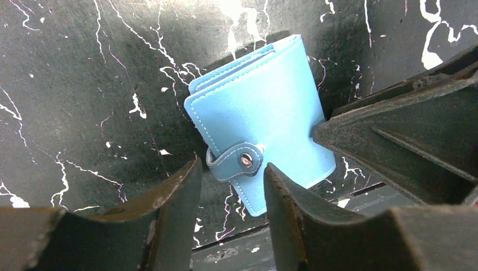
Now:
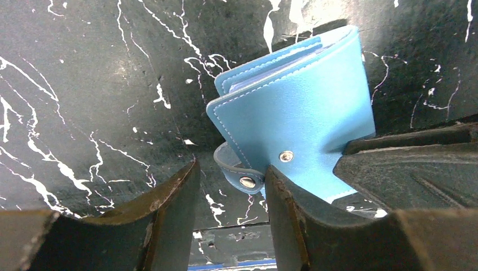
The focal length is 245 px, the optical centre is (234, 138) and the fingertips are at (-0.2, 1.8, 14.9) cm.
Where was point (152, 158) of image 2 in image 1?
[126, 175]
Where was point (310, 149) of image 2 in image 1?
[278, 140]
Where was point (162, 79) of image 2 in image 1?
[138, 89]
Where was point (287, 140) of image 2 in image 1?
[258, 132]
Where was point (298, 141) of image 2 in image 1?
[267, 133]
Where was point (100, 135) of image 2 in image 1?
[68, 155]
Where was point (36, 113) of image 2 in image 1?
out of view
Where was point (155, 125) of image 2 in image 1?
[130, 137]
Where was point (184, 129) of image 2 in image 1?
[159, 138]
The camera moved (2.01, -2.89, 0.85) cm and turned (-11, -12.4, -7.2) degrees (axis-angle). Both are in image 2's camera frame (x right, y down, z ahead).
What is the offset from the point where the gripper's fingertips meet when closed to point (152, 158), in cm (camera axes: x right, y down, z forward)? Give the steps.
Match in image 1: (126, 175)
Lens distortion: small
With the camera's turn undone = (126, 175) rotated by (11, 12.4, 7.2) degrees = (184, 117)
Shift in y = 117 − 158 = -41 px
Pixels from centre = 117 − 138 = -21 px
Depth = (focal length × move down − pixels from centre × move ahead) ÷ shift = (245 × (-2.89) − (-21) × 0.85) ÷ (-41) = (-708.05 − (-17.85)) ÷ (-41) = -690.2 ÷ (-41) = 16.8 cm
Right of the camera = (x − centre x) × depth ÷ focal length = (152 − 234) × 16.8 ÷ 245 = -5.6 cm
Down from the camera = (y − centre y) × depth ÷ focal length = (158 − 138) × 16.8 ÷ 245 = 1.4 cm
From the fingertips = (right, down, depth) − fingertips = (-5.6, 1.4, 16.8) − (-0.2, 1.8, 14.9) = (-5.4, -0.4, 1.9) cm
If I closed now, would that point be between the fingertips? no
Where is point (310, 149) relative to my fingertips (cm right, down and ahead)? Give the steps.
Match in image 1: (278, 140)
Lens distortion: small
With the camera's turn undone = (278, 140) rotated by (11, 12.4, 7.2) degrees = (340, 100)
Shift in y = 100 − 149 = -49 px
Pixels from centre = 100 − 138 = -38 px
Depth = (focal length × move down − pixels from centre × move ahead) ÷ shift = (245 × (-2.89) − (-38) × 0.85) ÷ (-49) = (-708.05 − (-32.3)) ÷ (-49) = -675.75 ÷ (-49) = 13.8 cm
Right of the camera = (x − centre x) × depth ÷ focal length = (310 − 234) × 13.8 ÷ 245 = 4.3 cm
Down from the camera = (y − centre y) × depth ÷ focal length = (149 − 138) × 13.8 ÷ 245 = 0.6 cm
From the fingertips = (right, down, depth) − fingertips = (4.3, 0.6, 13.8) − (-0.2, 1.8, 14.9) = (4.5, -1.2, -1.1) cm
If I closed now, would that point be between the fingertips? maybe
